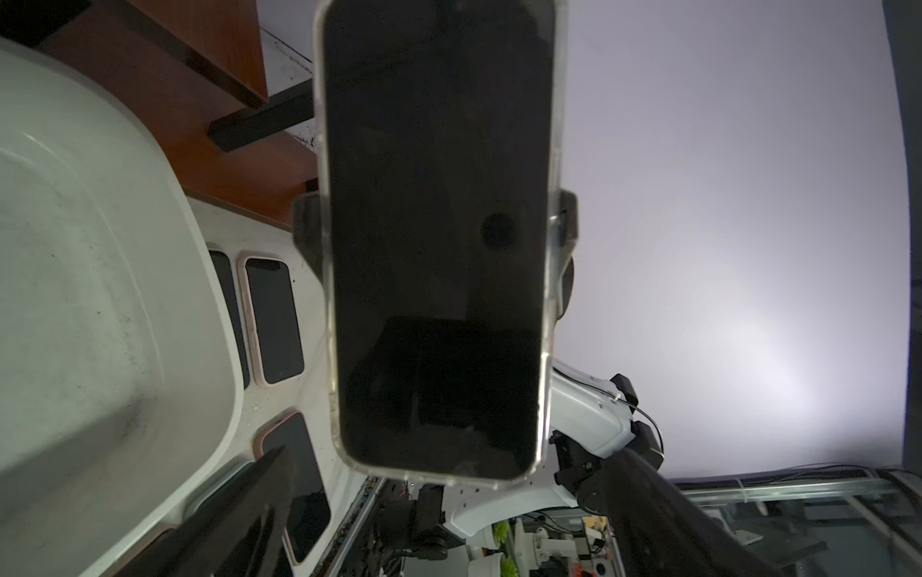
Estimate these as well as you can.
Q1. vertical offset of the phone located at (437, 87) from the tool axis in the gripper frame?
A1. Up 3.7 inches.

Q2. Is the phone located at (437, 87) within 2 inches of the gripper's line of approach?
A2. No.

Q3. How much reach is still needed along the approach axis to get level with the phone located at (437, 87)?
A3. 1.7 inches.

